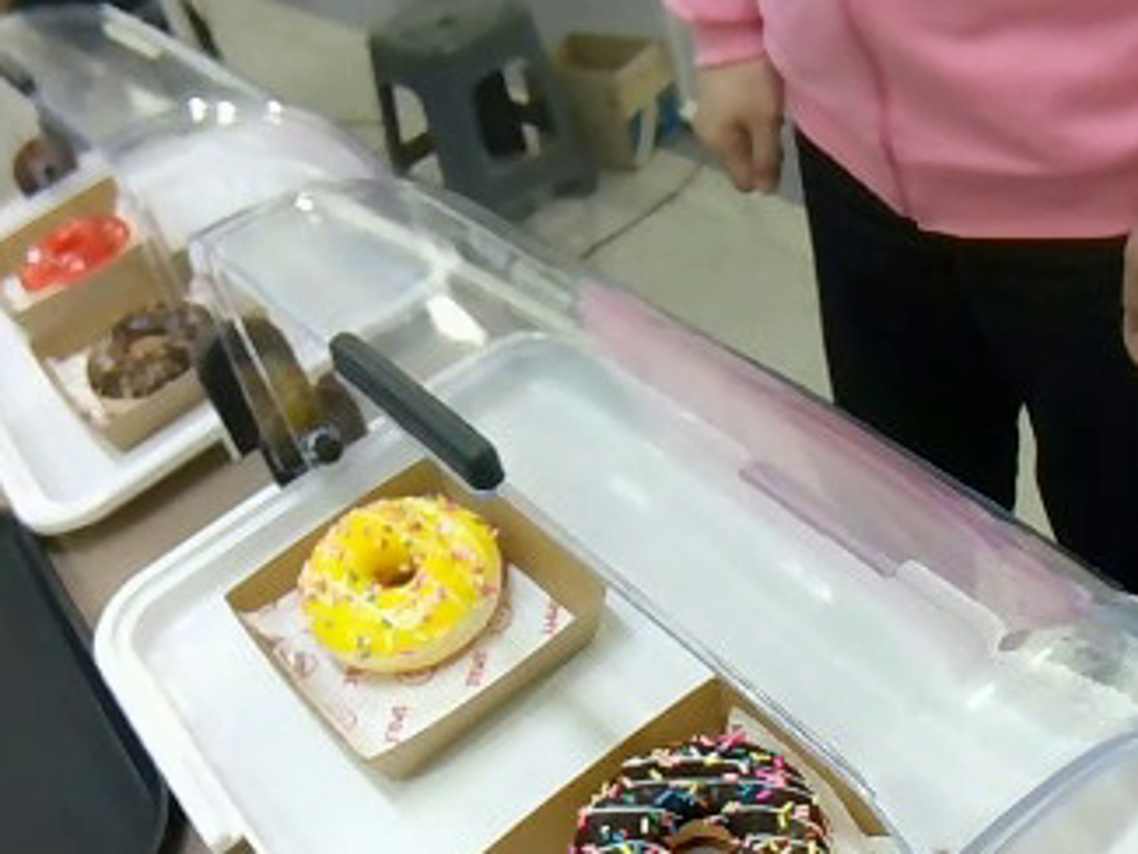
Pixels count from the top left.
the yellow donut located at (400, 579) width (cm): 9.1
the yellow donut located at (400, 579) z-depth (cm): 58.0
